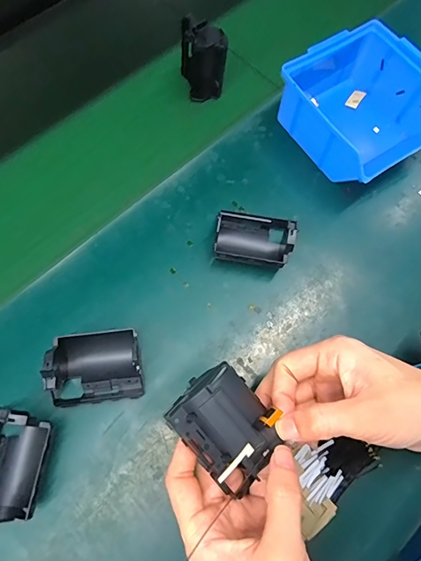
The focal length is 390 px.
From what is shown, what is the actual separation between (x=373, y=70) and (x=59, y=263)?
37.7 centimetres

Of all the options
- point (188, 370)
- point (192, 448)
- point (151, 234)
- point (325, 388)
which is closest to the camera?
point (192, 448)

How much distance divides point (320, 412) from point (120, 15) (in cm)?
115.6

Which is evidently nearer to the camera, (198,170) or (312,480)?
(312,480)

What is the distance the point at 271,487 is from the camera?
0.22 meters

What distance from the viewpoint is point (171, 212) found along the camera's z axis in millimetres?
379

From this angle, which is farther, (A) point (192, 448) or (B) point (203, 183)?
(B) point (203, 183)

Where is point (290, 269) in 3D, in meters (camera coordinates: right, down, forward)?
(0.075, -0.010, 0.368)

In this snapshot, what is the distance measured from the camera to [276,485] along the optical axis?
0.22 m

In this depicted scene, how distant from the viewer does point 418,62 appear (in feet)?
1.23

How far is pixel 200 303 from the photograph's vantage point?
35.0 cm

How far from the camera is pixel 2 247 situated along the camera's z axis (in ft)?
1.28

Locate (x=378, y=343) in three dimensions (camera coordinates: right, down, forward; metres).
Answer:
(0.150, 0.056, 0.349)

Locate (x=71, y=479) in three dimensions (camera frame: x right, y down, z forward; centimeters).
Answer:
(-10.6, 15.2, 30.0)

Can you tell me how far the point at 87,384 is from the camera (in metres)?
0.32

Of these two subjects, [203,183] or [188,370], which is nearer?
[188,370]

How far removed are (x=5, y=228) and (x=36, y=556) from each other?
28.5 cm

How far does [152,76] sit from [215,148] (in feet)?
0.45

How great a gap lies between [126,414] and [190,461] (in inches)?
3.43

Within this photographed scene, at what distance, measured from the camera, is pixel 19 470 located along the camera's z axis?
300 millimetres

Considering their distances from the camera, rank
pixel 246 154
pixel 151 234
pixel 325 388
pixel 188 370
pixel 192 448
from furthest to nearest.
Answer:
pixel 246 154 > pixel 151 234 > pixel 188 370 > pixel 325 388 > pixel 192 448

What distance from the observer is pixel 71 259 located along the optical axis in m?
0.36

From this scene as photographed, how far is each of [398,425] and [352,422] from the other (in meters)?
0.03
